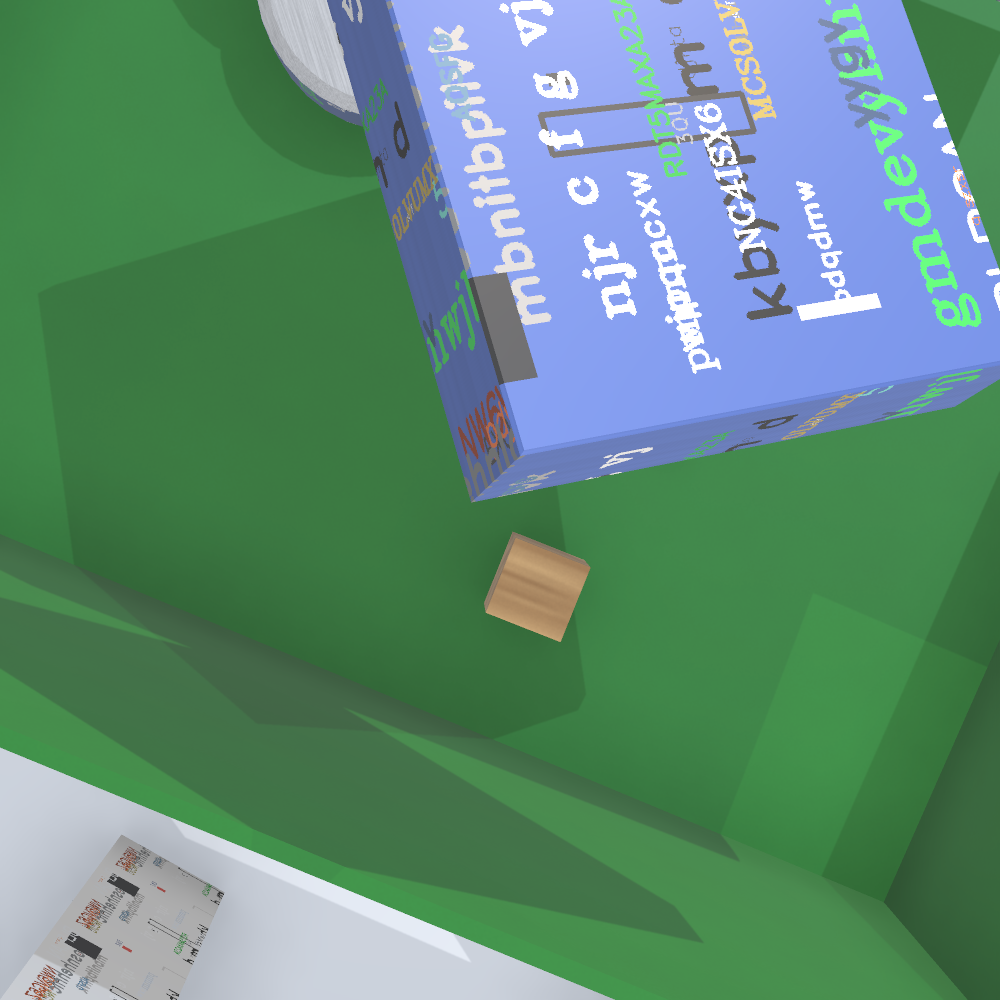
[INFO] the block at x=536, y=586 camera range: 56.4 centimetres.
[INFO] viewer distance to pixel x=247, y=763: 42.5 centimetres.
[INFO] more remote of pixel x=55, y=983 and pixel x=798, y=168: Pixel x=55, y=983.
[INFO] pixel x=557, y=731/pixel x=586, y=333 farther from lens: Pixel x=557, y=731.
[INFO] pixel x=986, y=81 depth: 58.4 centimetres.
[INFO] viewer distance to pixel x=109, y=303: 58.0 centimetres.
